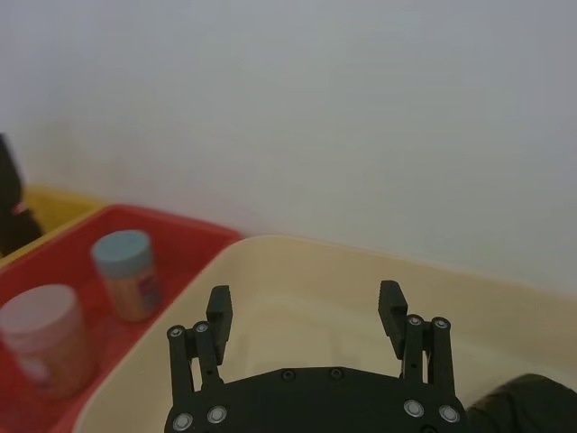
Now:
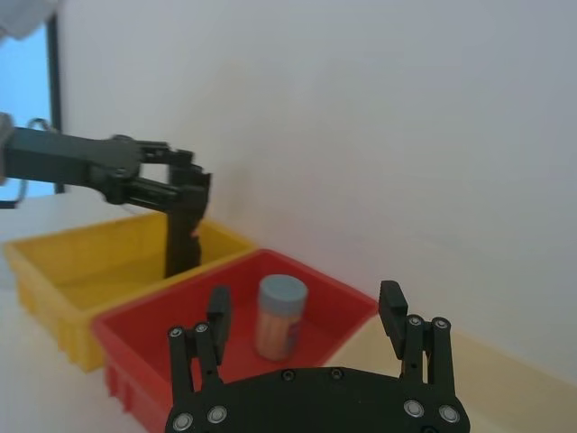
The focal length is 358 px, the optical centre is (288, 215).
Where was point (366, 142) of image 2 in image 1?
[172, 56]
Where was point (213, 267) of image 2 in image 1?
[42, 243]
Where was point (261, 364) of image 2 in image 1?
[125, 330]
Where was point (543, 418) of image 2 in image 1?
hidden
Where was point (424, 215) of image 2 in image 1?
[254, 126]
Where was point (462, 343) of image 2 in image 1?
[321, 249]
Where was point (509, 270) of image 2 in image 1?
[347, 165]
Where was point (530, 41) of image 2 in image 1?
out of view
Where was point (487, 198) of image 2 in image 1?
[308, 93]
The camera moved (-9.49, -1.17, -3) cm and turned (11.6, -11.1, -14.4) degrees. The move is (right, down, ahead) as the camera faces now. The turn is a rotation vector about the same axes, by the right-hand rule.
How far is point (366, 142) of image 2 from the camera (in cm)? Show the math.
In image 1: (172, 56)
Lens distortion: small
Corrected for the turn = (172, 56) rotated by (-11.6, 11.1, 14.4) degrees = (280, 127)
Disparity in x = 280 - 366 = -86 px
Pixels from centre = 280 - 288 = -8 px
Depth = (focal length · move right - pixels from centre · move ahead) / disparity = (358 · (-9.49) - (-8) · (-3)) / (-86) = (-3397.42 - 24) / (-86) = -3421.42 / (-86) = 39.8 cm
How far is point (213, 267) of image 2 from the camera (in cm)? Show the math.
In image 1: (42, 243)
Lens distortion: small
Corrected for the turn = (42, 243) rotated by (-11.6, 11.1, 14.4) degrees = (121, 261)
Disparity in x = 121 - 213 = -92 px
Pixels from centre = 121 - 288 = -167 px
Depth = (focal length · move right - pixels from centre · move ahead) / disparity = (358 · (-9.49) - (-167) · (-3)) / (-92) = (-3397.42 - 501) / (-92) = -3898.42 / (-92) = 42.4 cm
